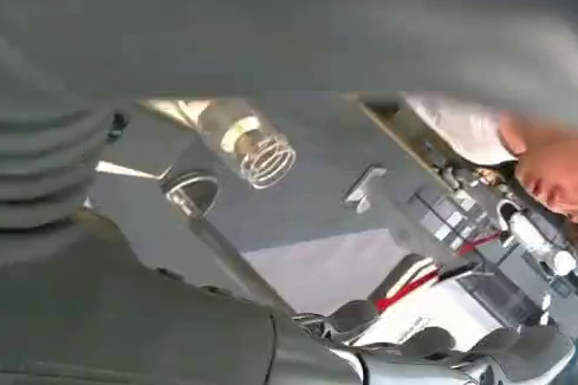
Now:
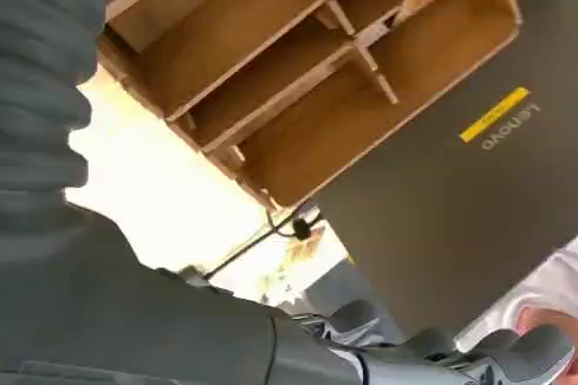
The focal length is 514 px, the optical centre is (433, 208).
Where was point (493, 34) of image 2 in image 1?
out of view
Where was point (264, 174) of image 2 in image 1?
out of view
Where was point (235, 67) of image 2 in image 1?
out of view
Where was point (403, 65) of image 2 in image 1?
out of view
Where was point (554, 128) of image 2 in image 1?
out of view
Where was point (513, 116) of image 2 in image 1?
out of view
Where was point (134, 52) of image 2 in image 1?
out of view
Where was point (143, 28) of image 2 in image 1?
out of view
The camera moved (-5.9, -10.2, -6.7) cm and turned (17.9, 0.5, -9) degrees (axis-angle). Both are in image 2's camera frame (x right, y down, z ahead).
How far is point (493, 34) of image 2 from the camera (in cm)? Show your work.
Match in image 1: out of view, so can't triangulate
Depth ≈ 33.3 cm
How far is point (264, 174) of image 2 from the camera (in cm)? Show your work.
Match in image 1: out of view, so can't triangulate
Depth ≈ 32.3 cm
